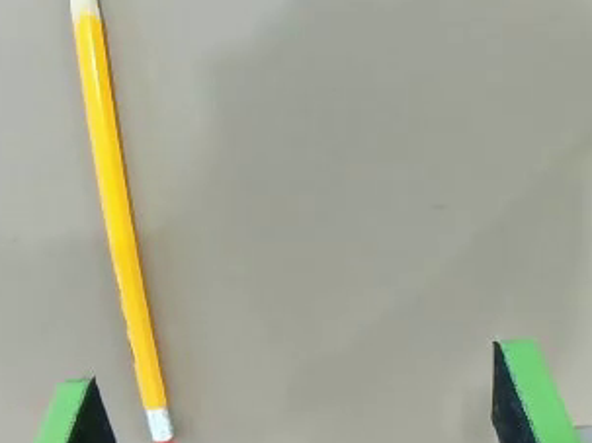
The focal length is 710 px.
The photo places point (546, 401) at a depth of 118 mm.
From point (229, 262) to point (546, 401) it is 107 mm.
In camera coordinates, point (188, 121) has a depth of 188 mm.
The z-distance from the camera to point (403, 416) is 222 mm.
